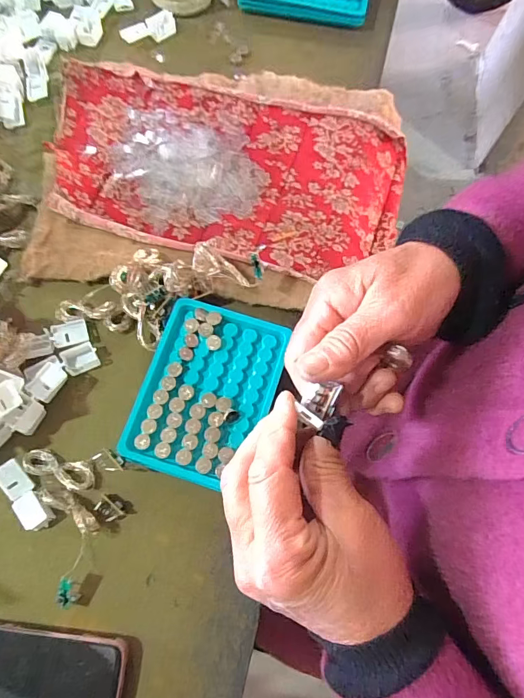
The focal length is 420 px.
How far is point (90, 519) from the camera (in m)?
0.29
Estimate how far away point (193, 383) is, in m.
0.30
